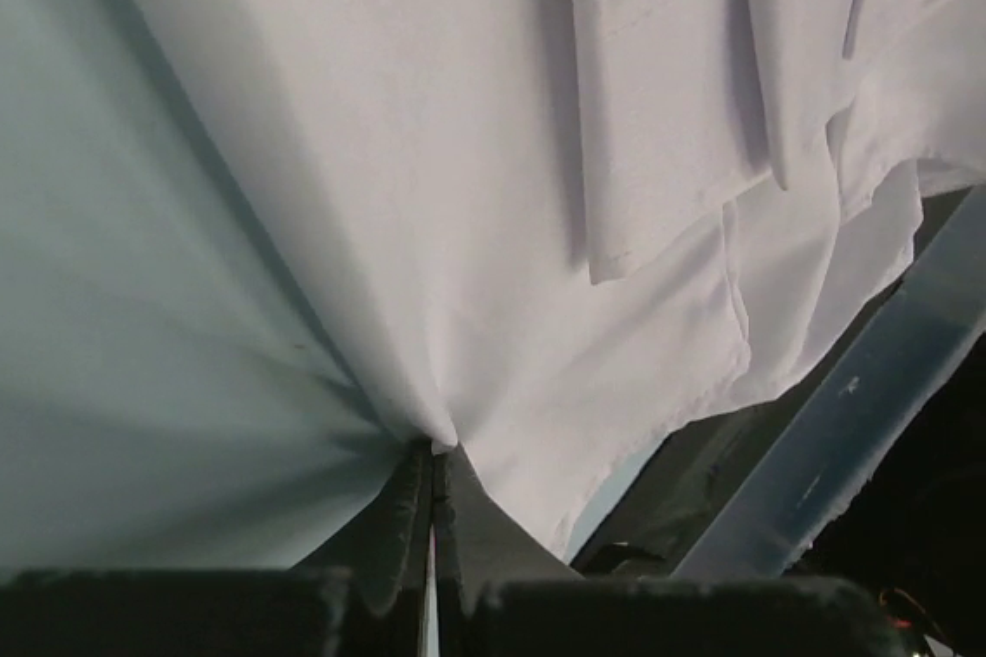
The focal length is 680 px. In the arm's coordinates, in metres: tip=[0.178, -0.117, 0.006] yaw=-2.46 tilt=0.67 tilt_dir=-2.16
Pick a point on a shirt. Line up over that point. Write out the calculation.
Shirt: pixel (486, 182)
Spot straight below the gripper: (427, 453)
Offset right in the picture ≈ 0.014 m
Offset up in the picture ≈ 0.060 m
Picture right, in the arm's axes = (cos(yaw), sin(yaw)) = (cos(-2.46), sin(-2.46)) = (-0.777, -0.630)
Picture up, in the arm's axes = (-sin(yaw), cos(yaw)) = (0.630, -0.777)
Move = offset right × picture right + offset up × picture up = 0.014 × (-0.777, -0.630) + 0.060 × (0.630, -0.777) = (0.027, -0.055) m
Target = tip + move = (0.178, -0.117) + (0.027, -0.055) = (0.205, -0.172) m
Length of the move = √(0.027² + (-0.055)²) = 0.061 m
Lined up already (within 0.02 m)? 0.061 ≥ 0.02, so no
